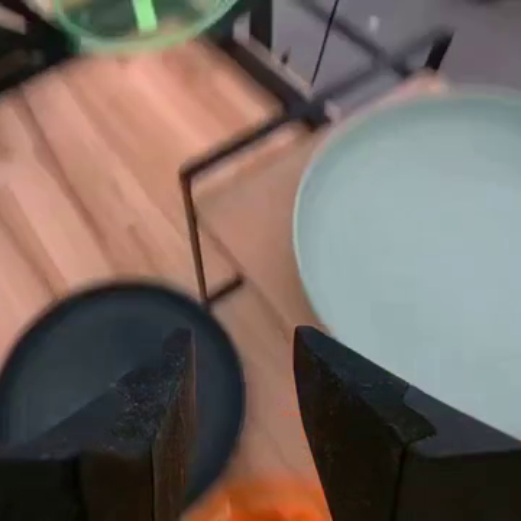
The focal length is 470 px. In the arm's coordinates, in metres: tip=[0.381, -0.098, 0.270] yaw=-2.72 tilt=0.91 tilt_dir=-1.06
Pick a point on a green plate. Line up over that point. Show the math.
Green plate: at (484, 223)
Where the gripper would land: (258, 482)
Error right in the image ≈ 0.131 m
Error up in the image ≈ 0.113 m
Image right, in the arm's axes = (cos(yaw), sin(yaw)) = (cos(-2.72), sin(-2.72)) = (-0.912, -0.409)
Image up, in the arm's axes = (-sin(yaw), cos(yaw)) = (0.409, -0.912)
Move = error right · image right + error up · image up = 0.131 · (-0.912, -0.409) + 0.113 · (0.409, -0.912) = (-0.073, -0.157) m
Target = tip + move = (0.381, -0.098) + (-0.073, -0.157) = (0.308, -0.255) m
Distance to move = √((-0.073)² + (-0.157)²) = 0.173 m
Lined up to begin with (within 0.02 m)? 0.173 ≥ 0.02, so no
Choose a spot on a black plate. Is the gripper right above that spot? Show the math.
Black plate: at (97, 335)
Where the gripper would land: (258, 482)
Error right in the image ≈ -0.131 m
Error up in the image ≈ 0.114 m
Image right, in the arm's axes = (cos(yaw), sin(yaw)) = (cos(-2.72), sin(-2.72)) = (-0.912, -0.409)
Image up, in the arm's axes = (-sin(yaw), cos(yaw)) = (0.409, -0.912)
Move = error right · image right + error up · image up = -0.131 · (-0.912, -0.409) + 0.114 · (0.409, -0.912) = (0.166, -0.050) m
Target = tip + move = (0.381, -0.098) + (0.166, -0.050) = (0.547, -0.148) m
Distance to move = √(0.166² + (-0.050)²) = 0.173 m
Lined up (within 0.02 m)? 0.173 ≥ 0.02, so no
